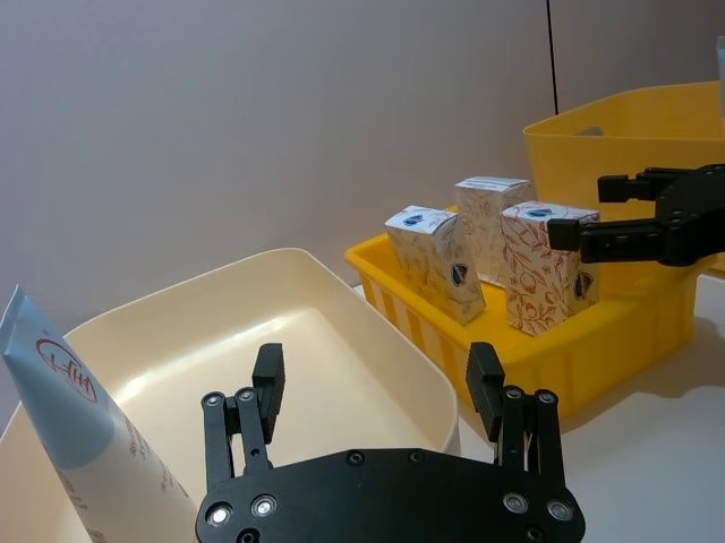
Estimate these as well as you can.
The point at (x=477, y=106) further away than the point at (x=221, y=458)? Return a boolean.
true
please estimate depth for the point at (x=375, y=191)
Measured from the camera, the point at (x=375, y=191) is 509 millimeters away.
Is it the point at (x=50, y=89) or the point at (x=717, y=384) that's closer to the camera?
Of the two, the point at (x=50, y=89) and the point at (x=717, y=384), the one nearest the camera is the point at (x=717, y=384).
How far into the scene is the point at (x=96, y=394), counting from the camera?
Measured from the camera, the point at (x=96, y=394) is 212 millimeters away.
depth from camera for the point at (x=32, y=240)
The depth of the point at (x=32, y=240) is 393 millimeters.
